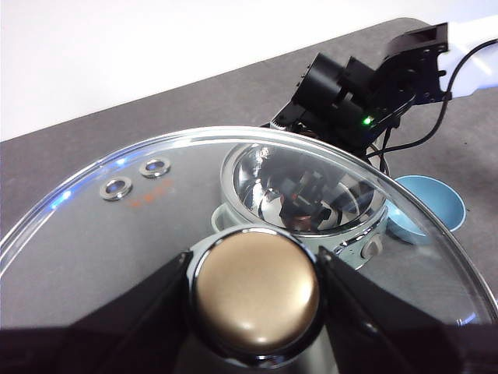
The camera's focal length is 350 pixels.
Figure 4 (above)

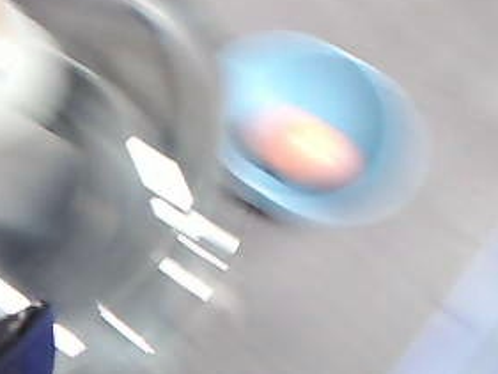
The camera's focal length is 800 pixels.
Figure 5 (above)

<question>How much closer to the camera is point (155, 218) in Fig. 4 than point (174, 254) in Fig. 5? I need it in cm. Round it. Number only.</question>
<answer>15</answer>
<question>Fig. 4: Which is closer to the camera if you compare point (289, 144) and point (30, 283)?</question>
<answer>point (30, 283)</answer>
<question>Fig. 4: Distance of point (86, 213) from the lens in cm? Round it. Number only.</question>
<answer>18</answer>
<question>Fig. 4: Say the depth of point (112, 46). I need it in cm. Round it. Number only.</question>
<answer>78</answer>
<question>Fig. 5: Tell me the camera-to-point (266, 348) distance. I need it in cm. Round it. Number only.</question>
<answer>46</answer>
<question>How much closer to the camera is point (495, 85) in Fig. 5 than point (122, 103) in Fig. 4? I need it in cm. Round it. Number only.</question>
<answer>30</answer>
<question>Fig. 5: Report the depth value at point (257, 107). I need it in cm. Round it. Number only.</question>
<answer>51</answer>
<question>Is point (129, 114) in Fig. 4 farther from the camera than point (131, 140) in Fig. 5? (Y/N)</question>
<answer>Y.</answer>
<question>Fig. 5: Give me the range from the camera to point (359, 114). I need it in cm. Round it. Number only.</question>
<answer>50</answer>
